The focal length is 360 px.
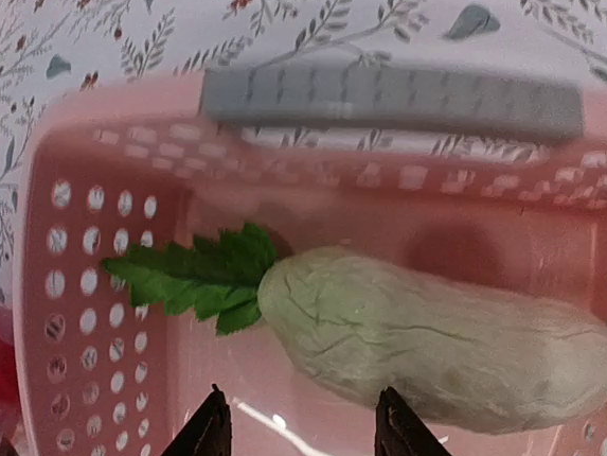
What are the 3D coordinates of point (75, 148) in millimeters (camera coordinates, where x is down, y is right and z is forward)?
(-24, -71, 96)

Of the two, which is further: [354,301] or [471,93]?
[354,301]

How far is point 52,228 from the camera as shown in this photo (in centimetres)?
9.6

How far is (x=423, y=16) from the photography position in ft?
0.466

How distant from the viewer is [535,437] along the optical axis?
12.1 centimetres

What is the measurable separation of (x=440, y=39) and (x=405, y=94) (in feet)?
0.348

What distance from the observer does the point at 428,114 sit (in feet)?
0.209

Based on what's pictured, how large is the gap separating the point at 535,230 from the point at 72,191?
0.564 ft

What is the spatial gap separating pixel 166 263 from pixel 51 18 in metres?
0.242

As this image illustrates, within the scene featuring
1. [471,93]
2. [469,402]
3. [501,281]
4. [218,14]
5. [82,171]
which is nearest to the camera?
[471,93]

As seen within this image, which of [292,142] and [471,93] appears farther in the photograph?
[292,142]

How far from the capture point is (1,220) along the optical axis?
20.3 centimetres

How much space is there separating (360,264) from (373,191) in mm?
40

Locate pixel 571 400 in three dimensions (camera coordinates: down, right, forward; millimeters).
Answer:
(49, 75, 74)

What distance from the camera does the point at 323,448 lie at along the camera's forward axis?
14.3 centimetres

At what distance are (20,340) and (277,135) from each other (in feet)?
0.331

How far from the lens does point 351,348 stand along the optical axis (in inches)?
3.79

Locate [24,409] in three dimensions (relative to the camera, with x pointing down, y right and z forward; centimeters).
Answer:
(6.1, -9.2, 8.5)

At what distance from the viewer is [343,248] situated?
0.468 feet

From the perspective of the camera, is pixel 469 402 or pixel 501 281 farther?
pixel 501 281

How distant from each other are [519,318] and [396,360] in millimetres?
37

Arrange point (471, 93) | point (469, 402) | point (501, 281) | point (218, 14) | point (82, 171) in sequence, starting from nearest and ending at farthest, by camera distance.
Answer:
point (471, 93), point (469, 402), point (82, 171), point (501, 281), point (218, 14)

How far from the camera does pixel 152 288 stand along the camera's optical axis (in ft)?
0.418
